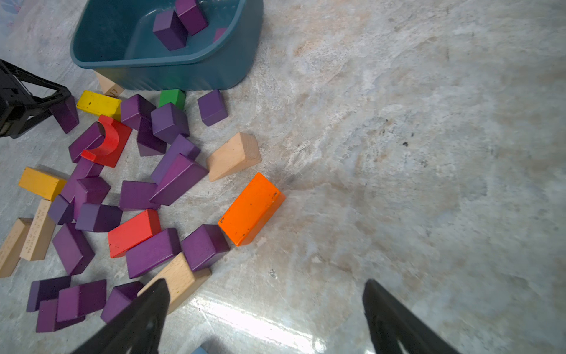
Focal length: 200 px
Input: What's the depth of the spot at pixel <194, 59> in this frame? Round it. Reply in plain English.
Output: Its depth is about 8in.
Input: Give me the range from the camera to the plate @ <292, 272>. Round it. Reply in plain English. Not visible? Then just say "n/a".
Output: n/a
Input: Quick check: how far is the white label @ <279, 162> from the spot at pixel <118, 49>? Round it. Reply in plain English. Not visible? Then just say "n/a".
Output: n/a
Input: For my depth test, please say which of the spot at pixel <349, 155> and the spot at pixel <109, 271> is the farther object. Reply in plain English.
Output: Looks like the spot at pixel <109, 271>.
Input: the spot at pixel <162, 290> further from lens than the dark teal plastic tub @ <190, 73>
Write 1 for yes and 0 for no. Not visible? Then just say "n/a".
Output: 0.
